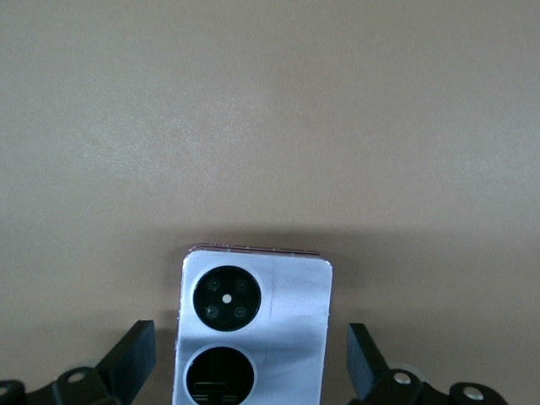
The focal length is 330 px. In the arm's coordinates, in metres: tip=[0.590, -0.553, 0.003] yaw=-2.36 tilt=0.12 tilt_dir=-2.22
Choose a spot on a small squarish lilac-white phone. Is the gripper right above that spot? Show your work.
Small squarish lilac-white phone: pixel (256, 304)
Spot straight below the gripper: (252, 329)
Gap right in the image: about 0.001 m
Gap up in the image: about 0.020 m
Image right, in the arm's axes = (cos(yaw), sin(yaw)) = (cos(-2.36), sin(-2.36)) = (-0.710, -0.704)
Image up, in the arm's axes = (-sin(yaw), cos(yaw)) = (0.704, -0.710)
Move = gap right * image right + gap up * image up = 0.001 * (-0.710, -0.704) + 0.020 * (0.704, -0.710) = (0.013, -0.015) m
Goal = tip + move = (0.590, -0.553) + (0.013, -0.015) = (0.603, -0.568) m
Length of the move = sqrt(0.013^2 + (-0.015)^2) = 0.01985 m
Lined up (within 0.02 m)? 0.01985 < 0.02, so yes
